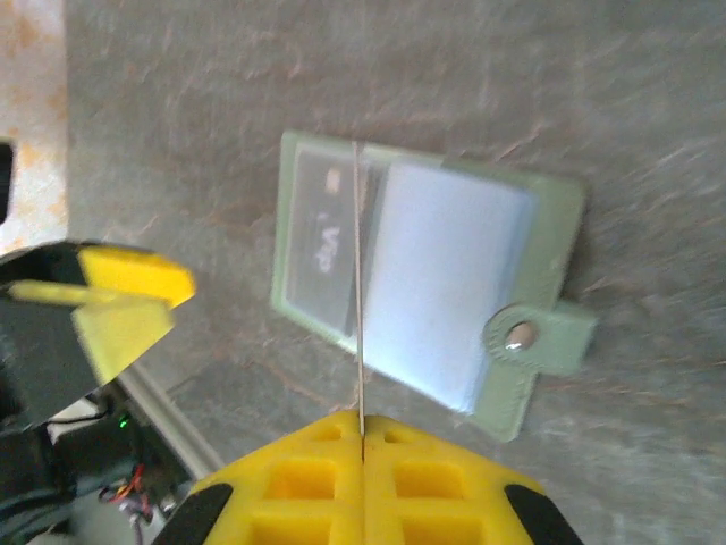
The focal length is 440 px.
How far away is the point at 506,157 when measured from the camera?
0.554ft

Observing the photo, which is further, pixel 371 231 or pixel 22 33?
pixel 22 33

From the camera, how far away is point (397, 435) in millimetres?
80

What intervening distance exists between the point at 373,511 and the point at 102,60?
49.7 cm

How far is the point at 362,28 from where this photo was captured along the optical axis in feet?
0.682

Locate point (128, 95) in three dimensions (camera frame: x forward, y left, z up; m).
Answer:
(0.388, 0.211, 0.152)

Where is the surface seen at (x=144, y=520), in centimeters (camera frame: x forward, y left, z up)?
(47.0, 23.8, -26.9)

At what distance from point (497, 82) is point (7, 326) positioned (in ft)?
0.700

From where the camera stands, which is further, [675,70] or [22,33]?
[22,33]

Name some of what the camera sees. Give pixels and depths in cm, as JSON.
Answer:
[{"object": "holder", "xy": [556, 227], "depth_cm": 15.9}]

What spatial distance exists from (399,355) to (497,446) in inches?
2.18

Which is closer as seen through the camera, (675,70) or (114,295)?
(675,70)

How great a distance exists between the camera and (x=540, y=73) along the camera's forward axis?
0.516 feet

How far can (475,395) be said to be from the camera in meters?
0.181

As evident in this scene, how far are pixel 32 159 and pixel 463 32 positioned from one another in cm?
61.4

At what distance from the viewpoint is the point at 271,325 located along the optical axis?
0.282 meters

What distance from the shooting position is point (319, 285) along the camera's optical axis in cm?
23.5

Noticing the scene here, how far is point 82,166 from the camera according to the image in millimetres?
486
